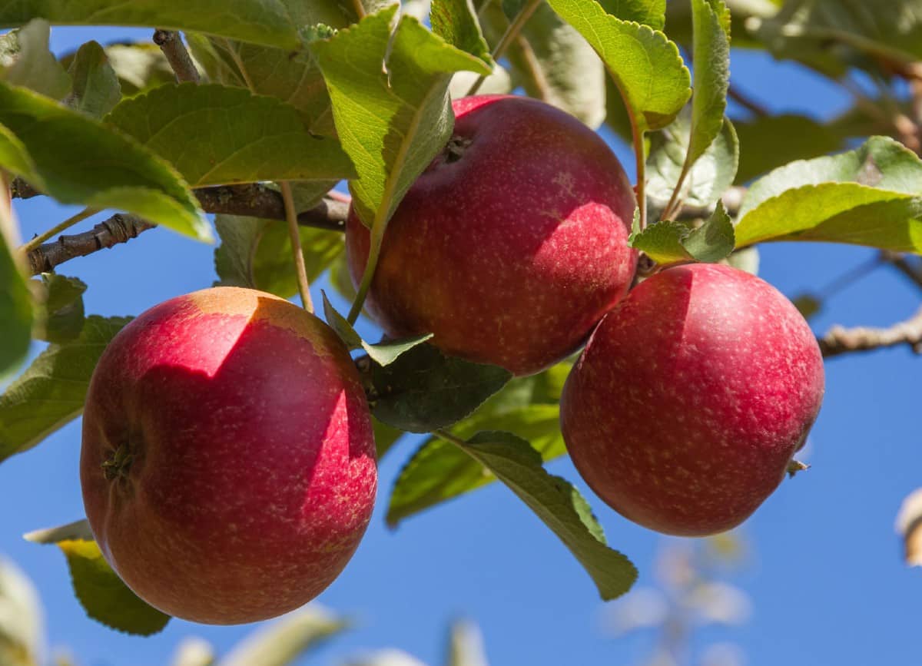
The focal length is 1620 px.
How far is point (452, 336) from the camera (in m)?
0.410
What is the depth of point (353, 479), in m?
0.387
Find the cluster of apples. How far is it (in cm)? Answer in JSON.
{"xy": [495, 289], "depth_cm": 39.9}
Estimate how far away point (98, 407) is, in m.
0.395
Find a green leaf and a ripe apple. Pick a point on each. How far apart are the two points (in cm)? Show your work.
Green leaf: at (227, 137), depth: about 38.5 cm
Ripe apple: at (227, 457), depth: about 37.0 cm
Difference in the image plane: about 7.5 cm
Depth difference = 38.5 - 37.0 = 1.5 cm
Distance = sqrt(difference in the image plane^2 + depth difference^2) = sqrt(7.5^2 + 1.5^2) = 7.6 cm
